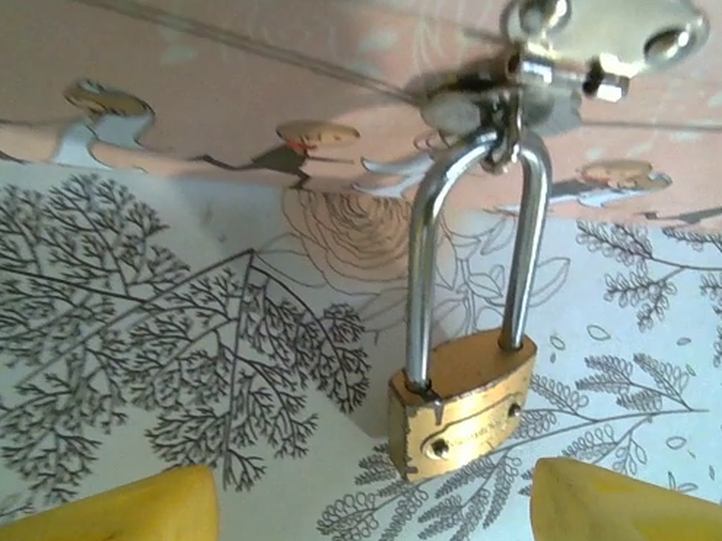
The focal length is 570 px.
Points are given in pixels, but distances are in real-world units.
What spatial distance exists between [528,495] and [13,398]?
11.0 cm

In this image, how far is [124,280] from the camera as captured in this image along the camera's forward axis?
0.363 feet

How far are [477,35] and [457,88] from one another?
1.1 cm

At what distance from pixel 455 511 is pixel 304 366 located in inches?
1.86

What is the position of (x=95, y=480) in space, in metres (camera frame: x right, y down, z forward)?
(-0.049, 0.039, 0.103)

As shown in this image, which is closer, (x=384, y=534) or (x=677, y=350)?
(x=384, y=534)

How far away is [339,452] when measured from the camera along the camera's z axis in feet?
0.389

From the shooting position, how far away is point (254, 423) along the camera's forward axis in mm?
114

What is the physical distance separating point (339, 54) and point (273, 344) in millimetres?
64

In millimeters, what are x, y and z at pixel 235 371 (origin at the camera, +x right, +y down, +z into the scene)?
(-25, 20, 114)

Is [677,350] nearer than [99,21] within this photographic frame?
No

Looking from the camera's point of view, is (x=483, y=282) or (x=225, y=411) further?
(x=483, y=282)

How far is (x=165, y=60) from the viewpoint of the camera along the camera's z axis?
0.242 feet

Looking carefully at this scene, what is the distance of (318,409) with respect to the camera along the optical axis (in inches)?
4.67

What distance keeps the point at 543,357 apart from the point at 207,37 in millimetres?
106

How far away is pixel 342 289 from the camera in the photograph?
4.92 inches

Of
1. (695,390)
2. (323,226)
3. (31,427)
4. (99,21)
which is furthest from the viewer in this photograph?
(695,390)

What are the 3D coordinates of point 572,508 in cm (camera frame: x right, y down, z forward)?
(2.8, 3.2, 7.5)

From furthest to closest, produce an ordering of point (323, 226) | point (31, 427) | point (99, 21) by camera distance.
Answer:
point (323, 226)
point (31, 427)
point (99, 21)

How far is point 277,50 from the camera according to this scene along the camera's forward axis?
2.82 inches

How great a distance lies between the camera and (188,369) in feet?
0.366

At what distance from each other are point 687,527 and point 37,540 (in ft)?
0.268

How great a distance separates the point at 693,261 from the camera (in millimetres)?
161
